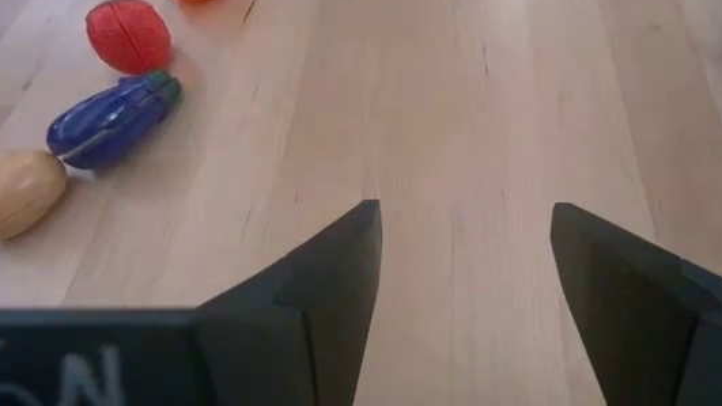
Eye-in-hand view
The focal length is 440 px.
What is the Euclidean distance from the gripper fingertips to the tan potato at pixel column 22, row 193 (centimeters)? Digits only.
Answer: 23.4
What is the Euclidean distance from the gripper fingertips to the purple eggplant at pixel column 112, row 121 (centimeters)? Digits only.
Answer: 22.2
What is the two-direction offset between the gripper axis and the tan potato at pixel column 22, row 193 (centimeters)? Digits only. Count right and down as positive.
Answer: -20.9, 3.6
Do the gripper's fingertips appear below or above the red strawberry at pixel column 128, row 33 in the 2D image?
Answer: below
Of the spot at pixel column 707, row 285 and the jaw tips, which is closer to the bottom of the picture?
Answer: the spot at pixel column 707, row 285
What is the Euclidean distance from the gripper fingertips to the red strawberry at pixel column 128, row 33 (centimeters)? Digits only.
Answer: 26.0
